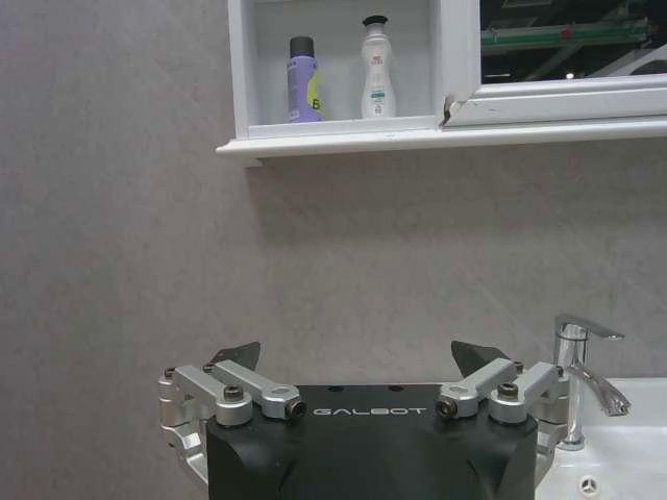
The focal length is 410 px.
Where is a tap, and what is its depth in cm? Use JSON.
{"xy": [573, 330], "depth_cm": 55.4}
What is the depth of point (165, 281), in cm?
69.4
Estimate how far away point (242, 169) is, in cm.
66.2
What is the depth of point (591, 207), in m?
0.623
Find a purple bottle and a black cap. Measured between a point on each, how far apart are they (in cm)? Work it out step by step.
Purple bottle: pixel (302, 67), depth ≈ 56.3 cm
Black cap: pixel (302, 46), depth ≈ 56.3 cm
Gap in the image plane ≈ 2.9 cm
Depth gap = 56.3 - 56.3 = 0.0 cm
Straight-line distance = √(gap in the image plane² + depth gap²) = √(2.9² + 0.0²) = 2.9 cm
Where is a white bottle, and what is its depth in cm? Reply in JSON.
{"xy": [378, 101], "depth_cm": 57.1}
